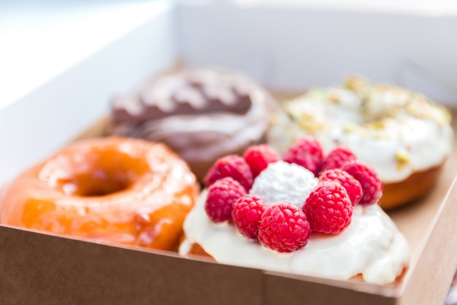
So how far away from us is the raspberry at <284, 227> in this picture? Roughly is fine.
40 centimetres

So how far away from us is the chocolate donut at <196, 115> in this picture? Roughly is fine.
58 centimetres

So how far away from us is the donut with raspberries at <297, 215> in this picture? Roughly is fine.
40 centimetres

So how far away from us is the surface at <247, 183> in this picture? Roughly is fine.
45 centimetres

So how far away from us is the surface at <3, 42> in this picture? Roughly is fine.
58 centimetres

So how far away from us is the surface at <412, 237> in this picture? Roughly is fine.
51 centimetres

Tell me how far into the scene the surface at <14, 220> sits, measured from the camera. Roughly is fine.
47 centimetres

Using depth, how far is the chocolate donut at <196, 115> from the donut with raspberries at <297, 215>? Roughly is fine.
19 centimetres

